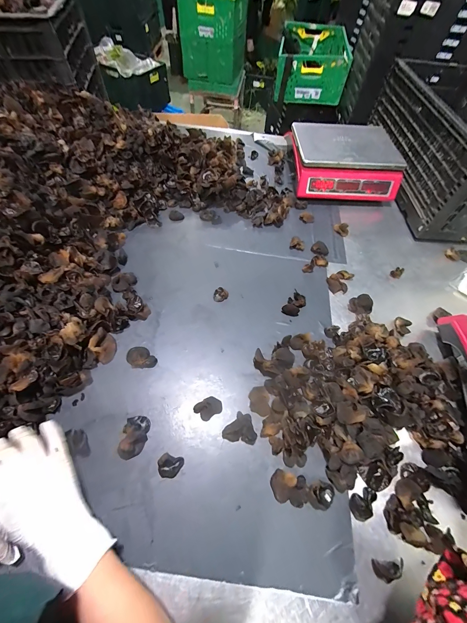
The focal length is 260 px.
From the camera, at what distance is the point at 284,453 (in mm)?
411

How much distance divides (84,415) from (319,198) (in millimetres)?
841

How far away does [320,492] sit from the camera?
0.386 metres

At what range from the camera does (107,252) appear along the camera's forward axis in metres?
0.597

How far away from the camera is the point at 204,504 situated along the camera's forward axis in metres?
0.381

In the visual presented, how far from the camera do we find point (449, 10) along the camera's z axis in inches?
66.63

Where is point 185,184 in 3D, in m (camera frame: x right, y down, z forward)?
(-0.139, -0.367, 0.745)

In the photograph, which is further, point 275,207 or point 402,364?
point 275,207

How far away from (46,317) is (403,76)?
1.529 m

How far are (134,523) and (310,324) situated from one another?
0.459 meters

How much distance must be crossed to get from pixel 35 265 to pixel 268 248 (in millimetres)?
531

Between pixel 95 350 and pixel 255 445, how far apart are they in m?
0.330

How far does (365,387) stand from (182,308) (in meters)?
0.385

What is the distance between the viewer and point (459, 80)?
123.3 centimetres

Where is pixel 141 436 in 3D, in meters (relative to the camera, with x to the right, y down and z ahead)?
(-0.145, 0.195, 0.402)

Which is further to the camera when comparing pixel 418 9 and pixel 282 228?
pixel 418 9

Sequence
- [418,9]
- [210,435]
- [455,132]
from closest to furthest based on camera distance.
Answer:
[210,435] < [455,132] < [418,9]

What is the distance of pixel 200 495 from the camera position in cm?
38.6

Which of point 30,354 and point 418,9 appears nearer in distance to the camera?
point 30,354

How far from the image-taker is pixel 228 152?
88.4 centimetres

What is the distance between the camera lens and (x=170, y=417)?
1.442 ft

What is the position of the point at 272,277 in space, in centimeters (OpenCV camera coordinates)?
(9.4, -8.2, 62.1)

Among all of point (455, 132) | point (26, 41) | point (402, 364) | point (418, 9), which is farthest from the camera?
point (418, 9)
